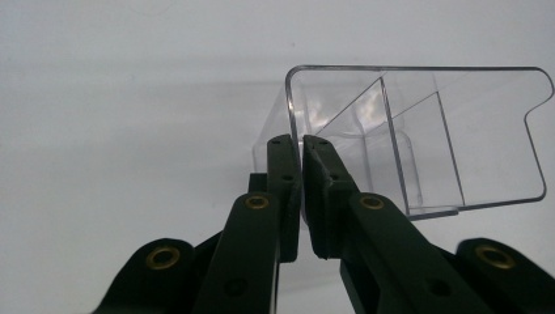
Now find how far the spot at (x=207, y=175) is from the spot at (x=351, y=148). Use cm. Leave out the unit.
10.7

Which one is less deep in the scene, the spot at (x=517, y=15) or the spot at (x=507, y=94)?
spot at (x=507, y=94)

At what distance from the camera does the spot at (x=210, y=216) appear, in cm? Leave out the unit.
18.5

How far off is the spot at (x=207, y=175) from whoever took this picture, in cm? Leave out the unit.
19.0

